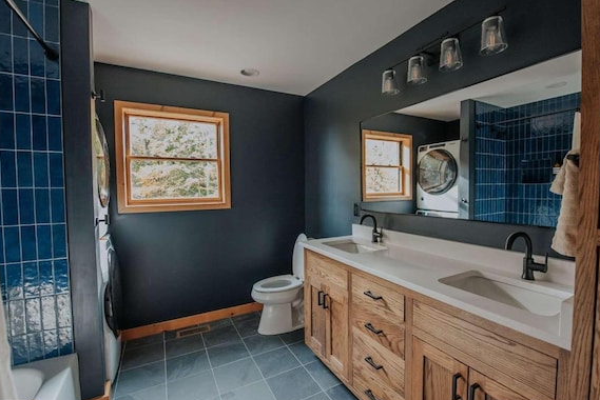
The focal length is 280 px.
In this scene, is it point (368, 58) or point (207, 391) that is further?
point (368, 58)

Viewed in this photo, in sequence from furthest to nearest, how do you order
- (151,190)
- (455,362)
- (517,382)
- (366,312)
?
(151,190) > (366,312) > (455,362) > (517,382)

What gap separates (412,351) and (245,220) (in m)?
2.10

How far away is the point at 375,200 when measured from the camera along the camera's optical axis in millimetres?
2241

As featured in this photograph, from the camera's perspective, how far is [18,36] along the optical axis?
62.7 inches

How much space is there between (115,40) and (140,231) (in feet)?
4.96

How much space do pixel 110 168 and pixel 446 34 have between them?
2.66 m

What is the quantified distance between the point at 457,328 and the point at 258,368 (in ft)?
5.09

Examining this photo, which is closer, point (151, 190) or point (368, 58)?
point (368, 58)

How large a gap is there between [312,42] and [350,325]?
2.00 metres

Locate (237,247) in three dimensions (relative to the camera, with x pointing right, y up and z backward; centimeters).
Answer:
(-64, -50, -295)

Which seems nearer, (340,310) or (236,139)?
(340,310)

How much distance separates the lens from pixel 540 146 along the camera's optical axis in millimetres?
1241

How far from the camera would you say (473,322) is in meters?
0.99

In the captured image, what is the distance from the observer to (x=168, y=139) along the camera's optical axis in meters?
2.69

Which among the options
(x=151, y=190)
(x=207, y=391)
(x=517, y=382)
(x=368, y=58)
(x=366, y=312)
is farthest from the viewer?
(x=151, y=190)

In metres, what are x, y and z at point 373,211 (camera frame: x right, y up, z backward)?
(0.61, -0.09, -2.28)

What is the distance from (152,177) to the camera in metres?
2.64

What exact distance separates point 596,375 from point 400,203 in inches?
57.2

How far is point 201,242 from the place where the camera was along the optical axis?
9.15ft

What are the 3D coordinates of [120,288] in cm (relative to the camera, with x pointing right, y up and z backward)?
(-151, -75, -244)

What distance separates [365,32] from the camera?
1.92 meters

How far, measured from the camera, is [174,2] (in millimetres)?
1646
